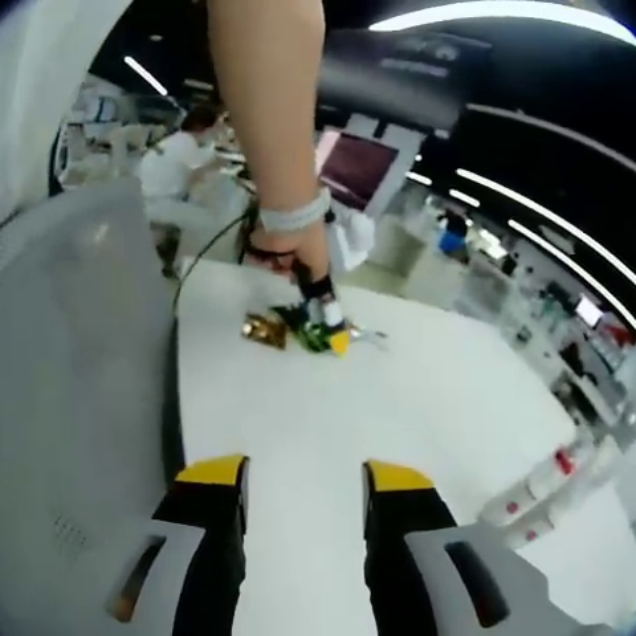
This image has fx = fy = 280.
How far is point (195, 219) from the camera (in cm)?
157.4
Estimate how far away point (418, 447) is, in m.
0.319
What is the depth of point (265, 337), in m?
0.384
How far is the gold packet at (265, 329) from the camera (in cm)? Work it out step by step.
True size ~ 6.0 cm
Edges: (244, 323), (285, 336)
Size in pixels = sqrt((285 - 244)**2 + (336 - 323)**2) = 43 px
Depth = focal length * true size / size in pixels = 280 * 6.0 / 43 = 39.1 cm
